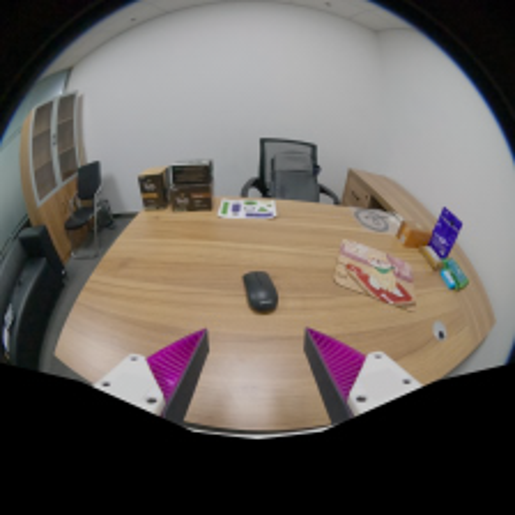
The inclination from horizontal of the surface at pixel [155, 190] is 90°.
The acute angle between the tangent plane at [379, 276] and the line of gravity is 90°.
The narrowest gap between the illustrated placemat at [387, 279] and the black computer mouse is 6.4 inches.
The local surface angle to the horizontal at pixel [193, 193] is 86°.
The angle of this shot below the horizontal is 42°.
